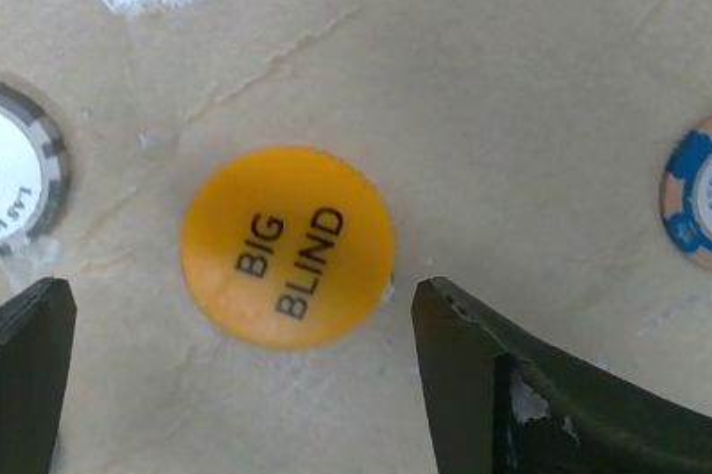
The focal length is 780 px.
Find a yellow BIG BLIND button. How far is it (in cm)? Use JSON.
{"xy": [286, 243], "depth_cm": 17.7}
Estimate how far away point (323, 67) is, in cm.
16.7
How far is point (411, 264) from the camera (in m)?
0.18
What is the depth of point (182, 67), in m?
0.17
